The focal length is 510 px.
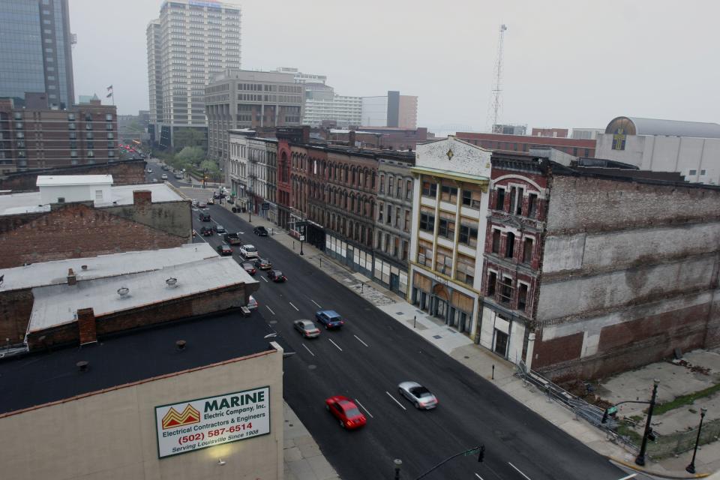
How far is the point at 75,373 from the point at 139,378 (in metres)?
3.29

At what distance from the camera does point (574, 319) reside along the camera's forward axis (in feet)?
140

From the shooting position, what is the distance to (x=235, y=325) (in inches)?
1180

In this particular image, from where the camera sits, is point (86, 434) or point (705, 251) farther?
point (705, 251)

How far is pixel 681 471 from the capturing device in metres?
31.2

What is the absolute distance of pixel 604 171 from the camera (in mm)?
47562

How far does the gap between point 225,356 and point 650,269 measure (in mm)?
39217

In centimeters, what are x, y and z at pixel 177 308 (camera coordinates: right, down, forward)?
(-1077, 405, 3027)

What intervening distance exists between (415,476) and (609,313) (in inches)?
999

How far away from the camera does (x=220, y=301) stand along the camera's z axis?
3161 centimetres

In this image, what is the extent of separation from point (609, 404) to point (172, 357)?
3274 cm

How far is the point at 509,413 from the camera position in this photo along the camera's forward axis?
35.9 meters

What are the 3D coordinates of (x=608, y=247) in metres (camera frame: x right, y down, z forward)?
(20.95, 0.66, 43.25)

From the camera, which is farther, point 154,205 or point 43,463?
point 154,205

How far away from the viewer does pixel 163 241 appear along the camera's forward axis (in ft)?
150

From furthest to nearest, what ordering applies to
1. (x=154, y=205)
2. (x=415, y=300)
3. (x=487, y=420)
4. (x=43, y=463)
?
(x=415, y=300) > (x=154, y=205) > (x=487, y=420) > (x=43, y=463)

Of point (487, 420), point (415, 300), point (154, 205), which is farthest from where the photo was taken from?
point (415, 300)

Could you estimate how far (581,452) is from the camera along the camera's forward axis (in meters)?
31.8

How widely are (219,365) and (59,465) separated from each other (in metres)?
7.50

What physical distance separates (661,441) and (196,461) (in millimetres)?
28874

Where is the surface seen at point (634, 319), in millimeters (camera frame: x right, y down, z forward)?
(24881, 7250, 46594)

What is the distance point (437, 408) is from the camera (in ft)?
118
